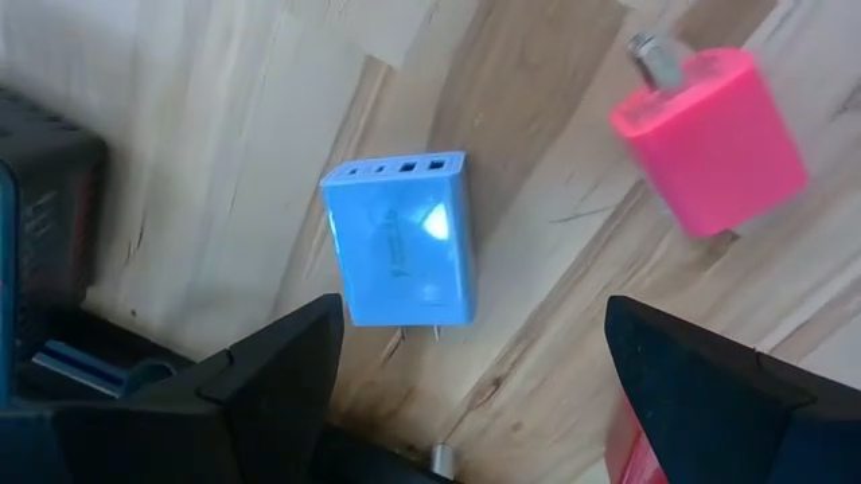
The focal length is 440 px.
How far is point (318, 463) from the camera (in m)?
0.21
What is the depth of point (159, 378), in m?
0.19
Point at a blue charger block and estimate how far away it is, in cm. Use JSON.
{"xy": [396, 196], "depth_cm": 13.5}
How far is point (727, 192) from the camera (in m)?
0.12
